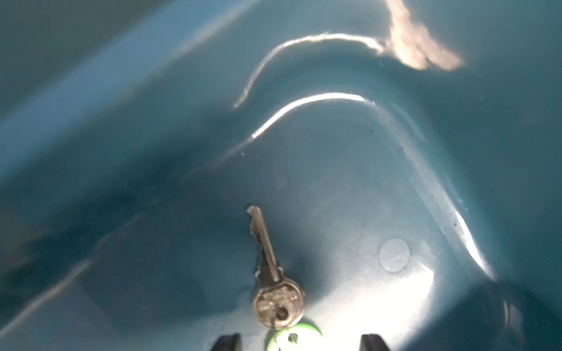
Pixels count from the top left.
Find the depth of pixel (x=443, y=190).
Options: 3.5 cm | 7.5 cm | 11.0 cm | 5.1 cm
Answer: 11.0 cm
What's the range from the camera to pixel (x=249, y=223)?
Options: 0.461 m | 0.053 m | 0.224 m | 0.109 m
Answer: 0.109 m
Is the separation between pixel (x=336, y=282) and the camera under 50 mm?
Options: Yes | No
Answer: No
